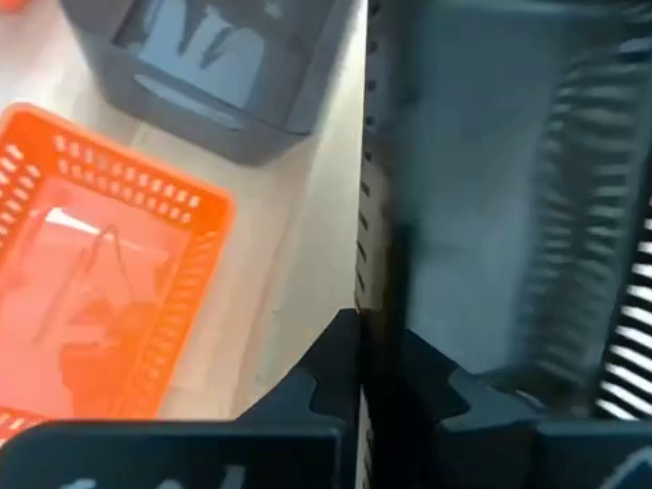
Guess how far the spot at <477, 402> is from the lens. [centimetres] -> The spot at <477, 402> sits about 6.2cm away.
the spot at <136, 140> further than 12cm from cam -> Yes
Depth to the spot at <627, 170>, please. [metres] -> 0.152m from the camera.
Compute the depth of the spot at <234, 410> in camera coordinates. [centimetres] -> It's roughly 27.9cm from the lens.
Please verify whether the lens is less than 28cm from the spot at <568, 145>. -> Yes
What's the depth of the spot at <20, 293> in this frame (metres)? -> The depth is 0.243m.
